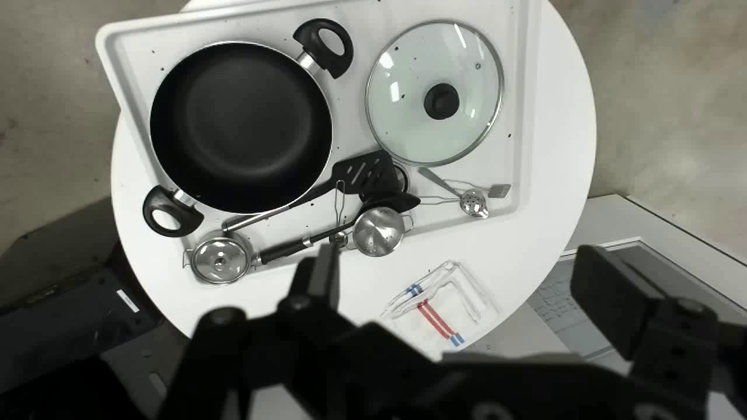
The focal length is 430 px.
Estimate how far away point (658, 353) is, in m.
0.093
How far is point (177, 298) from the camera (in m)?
0.800
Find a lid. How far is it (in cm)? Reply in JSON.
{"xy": [412, 125], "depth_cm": 76.2}
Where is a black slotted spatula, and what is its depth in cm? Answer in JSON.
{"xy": [365, 172], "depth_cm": 75.9}
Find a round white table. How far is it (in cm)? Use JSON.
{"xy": [564, 128], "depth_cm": 83.4}
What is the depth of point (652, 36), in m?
1.703
